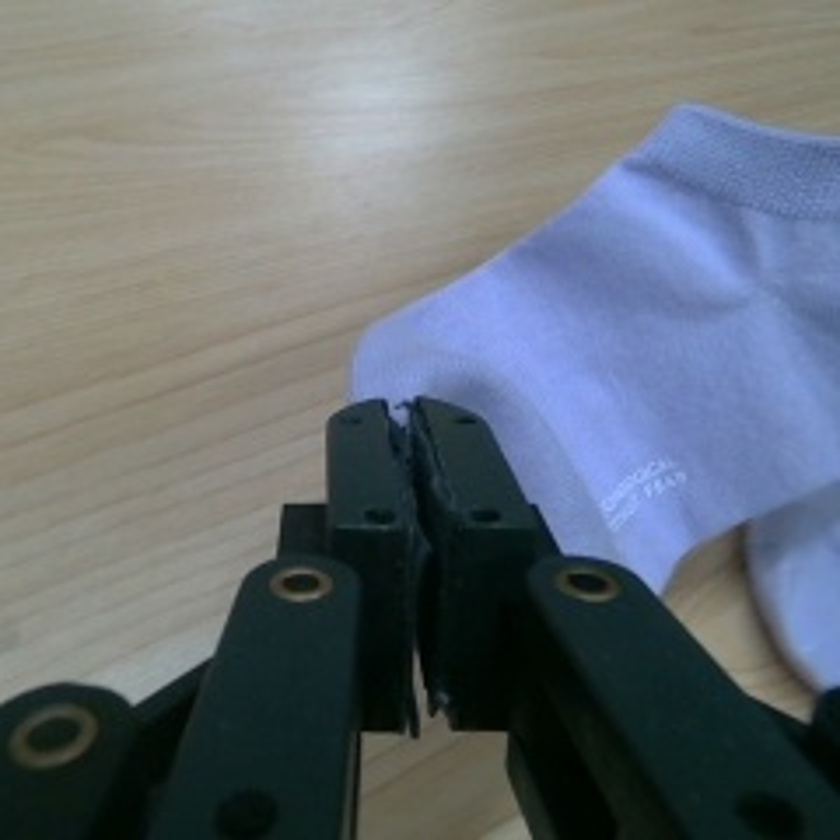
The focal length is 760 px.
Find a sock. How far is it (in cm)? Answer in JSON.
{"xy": [712, 341], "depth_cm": 16.4}
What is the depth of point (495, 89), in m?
0.312
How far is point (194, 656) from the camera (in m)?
0.172
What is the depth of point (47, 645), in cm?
16.9
